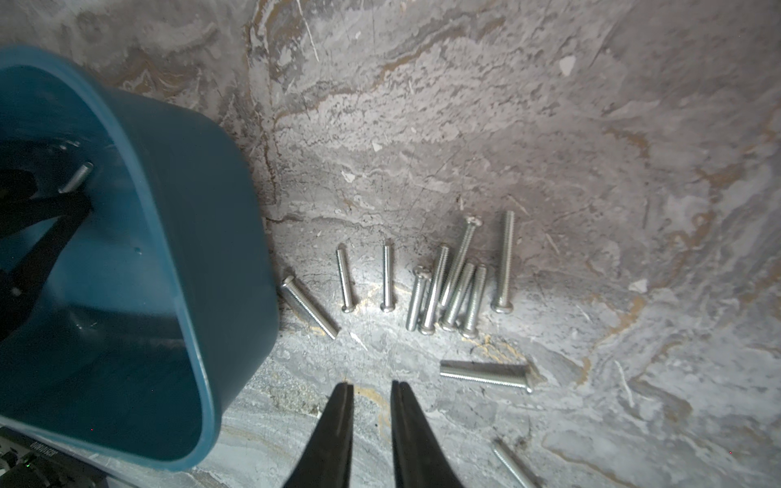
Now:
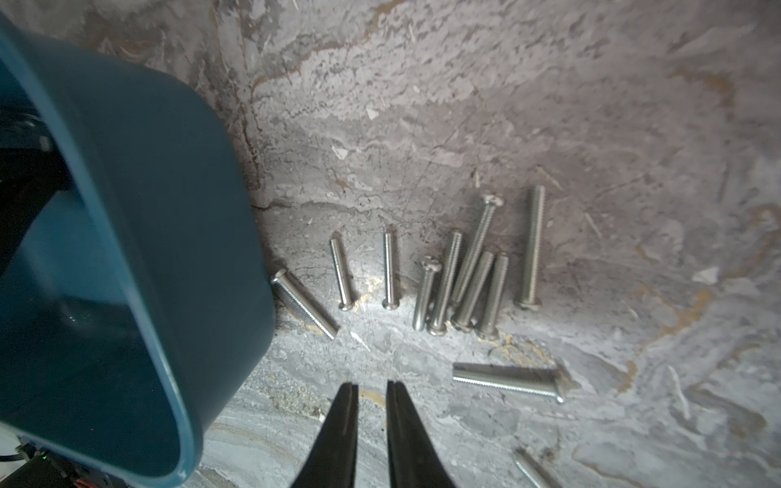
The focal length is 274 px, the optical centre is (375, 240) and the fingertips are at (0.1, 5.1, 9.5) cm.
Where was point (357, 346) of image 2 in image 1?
[356, 346]
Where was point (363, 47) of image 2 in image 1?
[371, 95]
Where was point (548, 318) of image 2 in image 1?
[519, 320]
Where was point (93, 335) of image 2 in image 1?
[98, 340]
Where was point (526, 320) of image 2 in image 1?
[501, 322]
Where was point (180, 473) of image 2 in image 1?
[198, 453]
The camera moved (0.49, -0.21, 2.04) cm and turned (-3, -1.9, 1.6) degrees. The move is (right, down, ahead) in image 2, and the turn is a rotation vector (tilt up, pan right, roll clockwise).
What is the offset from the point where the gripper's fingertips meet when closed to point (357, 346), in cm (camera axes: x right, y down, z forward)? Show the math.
Same point in image 1: (356, 346)
Lens distortion: small
Corrected for the turn = (356, 346) rotated by (3, 1.9, -1.6) degrees = (368, 330)
Parallax in y = 330 - 346 = -16 px
Pixels from centre = 330 - 240 = 90 px
Depth = (focal length * move down - pixels from centre * move ahead) / parallax = (274 * (-0.21) - 90 * 2.04) / (-16) = (-57.54 - 183.6) / (-16) = -241.14 / (-16) = 15.1 cm
Right of the camera: about -1.0 cm
Down from the camera: about 5.4 cm
From the fingertips = (right, down, depth) - fingertips = (-1.0, 5.4, 15.1) - (0.1, 5.1, 9.5) = (-1.1, 0.3, 5.6) cm
Would closing now pinch that exact spot? no
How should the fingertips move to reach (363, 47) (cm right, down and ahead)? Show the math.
Same point in image 1: (371, 95)
Lens distortion: small
Corrected for the turn = (371, 95) rotated by (3, 1.9, -1.6) degrees = (376, 76)
Parallax in y = 76 - 47 = 29 px
Pixels from centre = 76 - 240 = -164 px
Depth = (focal length * move down - pixels from centre * move ahead) / parallax = (274 * (-0.21) - (-164) * 2.04) / 29 = (-57.54 - (-334.56)) / 29 = 277.02 / 29 = 9.6 cm
Right of the camera: about -0.4 cm
Down from the camera: about -6.3 cm
From the fingertips = (right, down, depth) - fingertips = (-0.4, -6.3, 9.6) - (0.1, 5.1, 9.5) = (-0.5, -11.4, 0.1) cm
Would closing now pinch that exact spot? no
